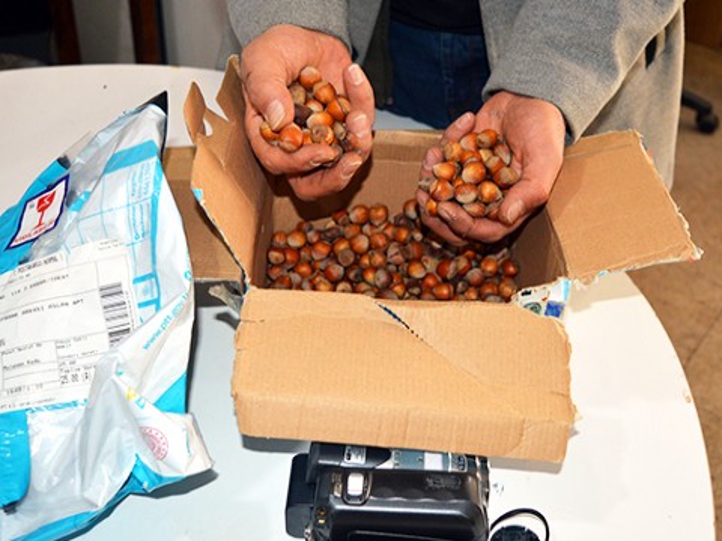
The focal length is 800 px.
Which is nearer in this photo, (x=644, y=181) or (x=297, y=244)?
(x=644, y=181)

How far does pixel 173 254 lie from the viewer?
742 millimetres

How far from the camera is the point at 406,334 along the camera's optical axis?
2.28ft

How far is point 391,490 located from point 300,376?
126 millimetres

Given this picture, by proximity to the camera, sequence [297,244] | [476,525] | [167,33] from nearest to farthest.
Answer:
[476,525], [297,244], [167,33]

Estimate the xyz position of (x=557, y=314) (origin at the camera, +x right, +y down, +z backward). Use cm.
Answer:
(20, 4, -79)

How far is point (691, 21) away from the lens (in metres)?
2.98

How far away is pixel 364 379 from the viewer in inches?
25.9

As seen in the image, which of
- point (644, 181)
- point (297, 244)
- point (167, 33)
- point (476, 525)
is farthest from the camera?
point (167, 33)

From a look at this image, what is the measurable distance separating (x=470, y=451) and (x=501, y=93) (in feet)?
1.57

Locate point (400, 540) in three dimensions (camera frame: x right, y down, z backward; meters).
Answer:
(0.03, 0.23, -0.69)

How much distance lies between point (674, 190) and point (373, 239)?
1.63 metres

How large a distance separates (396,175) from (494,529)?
0.48 m

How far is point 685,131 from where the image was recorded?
2613 millimetres

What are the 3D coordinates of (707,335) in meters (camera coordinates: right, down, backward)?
(0.85, 0.16, -1.93)

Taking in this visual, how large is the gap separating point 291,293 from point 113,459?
0.21 m

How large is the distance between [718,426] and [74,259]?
4.88ft

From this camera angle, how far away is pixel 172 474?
0.69 m

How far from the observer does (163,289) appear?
0.75 m

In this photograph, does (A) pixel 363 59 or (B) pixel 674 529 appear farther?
(A) pixel 363 59

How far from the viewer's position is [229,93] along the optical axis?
2.95 feet

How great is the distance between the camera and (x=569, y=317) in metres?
0.97

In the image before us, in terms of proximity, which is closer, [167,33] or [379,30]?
[379,30]
